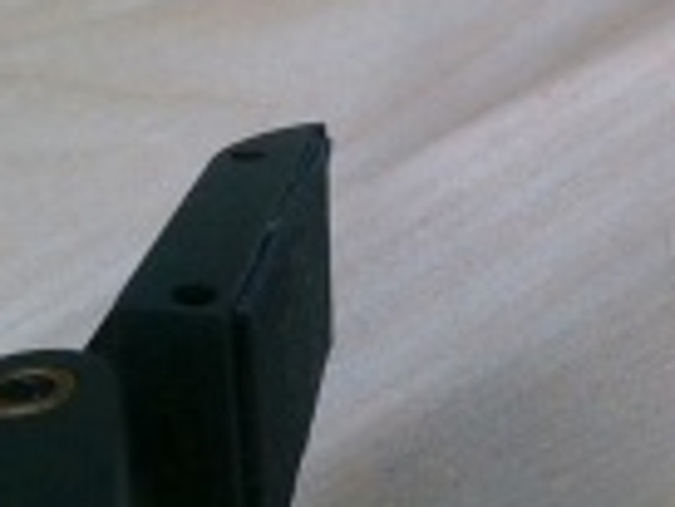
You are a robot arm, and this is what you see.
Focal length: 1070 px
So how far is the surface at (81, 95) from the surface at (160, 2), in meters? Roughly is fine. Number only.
0.02
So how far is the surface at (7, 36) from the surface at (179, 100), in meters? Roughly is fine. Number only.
0.03
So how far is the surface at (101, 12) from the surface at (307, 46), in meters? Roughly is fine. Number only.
0.03
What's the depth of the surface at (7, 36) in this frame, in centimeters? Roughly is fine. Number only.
16
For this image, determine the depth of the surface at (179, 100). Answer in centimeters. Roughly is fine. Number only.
15
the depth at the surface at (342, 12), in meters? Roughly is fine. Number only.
0.16
